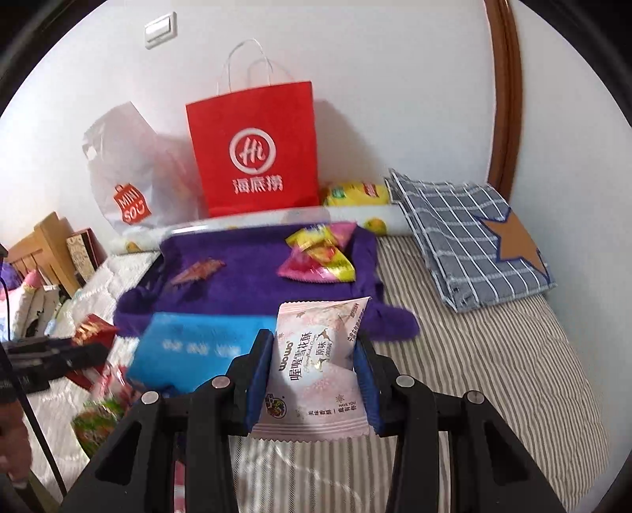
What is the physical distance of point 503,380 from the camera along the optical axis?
18.4 cm

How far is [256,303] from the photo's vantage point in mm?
301

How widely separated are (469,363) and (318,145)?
19.00 inches

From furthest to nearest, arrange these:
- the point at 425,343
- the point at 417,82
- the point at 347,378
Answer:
the point at 417,82 > the point at 425,343 > the point at 347,378

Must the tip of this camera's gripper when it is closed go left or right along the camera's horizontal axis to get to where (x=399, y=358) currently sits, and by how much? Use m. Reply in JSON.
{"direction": "right", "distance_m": 0.091}

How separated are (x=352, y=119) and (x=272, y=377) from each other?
50.9cm

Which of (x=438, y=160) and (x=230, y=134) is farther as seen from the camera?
(x=438, y=160)

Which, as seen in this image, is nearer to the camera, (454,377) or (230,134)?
(454,377)

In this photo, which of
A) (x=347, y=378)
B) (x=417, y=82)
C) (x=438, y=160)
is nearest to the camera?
(x=347, y=378)

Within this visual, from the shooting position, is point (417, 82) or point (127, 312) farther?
point (417, 82)

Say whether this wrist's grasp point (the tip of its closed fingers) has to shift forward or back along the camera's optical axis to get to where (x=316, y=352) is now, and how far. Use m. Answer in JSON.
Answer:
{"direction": "back", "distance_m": 0.035}

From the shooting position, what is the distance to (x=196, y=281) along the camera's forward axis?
33.3cm

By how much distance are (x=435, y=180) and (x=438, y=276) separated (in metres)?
0.333

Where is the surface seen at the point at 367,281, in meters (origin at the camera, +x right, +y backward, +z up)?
(0.063, -0.269, -0.008)

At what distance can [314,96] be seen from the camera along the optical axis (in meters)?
0.402

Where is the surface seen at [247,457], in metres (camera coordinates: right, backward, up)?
(-0.055, -0.158, -0.156)

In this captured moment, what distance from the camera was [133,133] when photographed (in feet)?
1.005

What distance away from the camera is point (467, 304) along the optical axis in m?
0.251

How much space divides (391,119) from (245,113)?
30.3 centimetres

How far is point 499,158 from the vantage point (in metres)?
0.413

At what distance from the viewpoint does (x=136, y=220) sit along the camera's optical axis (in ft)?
1.345

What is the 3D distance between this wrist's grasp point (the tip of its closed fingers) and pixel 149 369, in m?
0.154

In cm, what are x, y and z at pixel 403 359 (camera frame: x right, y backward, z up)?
(9.5, -22.9, -8.9)

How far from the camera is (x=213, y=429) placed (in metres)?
0.054

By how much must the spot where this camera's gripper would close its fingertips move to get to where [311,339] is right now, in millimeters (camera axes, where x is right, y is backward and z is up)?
(-1, 29, 9)

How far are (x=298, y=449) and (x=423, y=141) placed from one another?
23.33 inches

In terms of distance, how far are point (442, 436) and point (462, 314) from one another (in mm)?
162
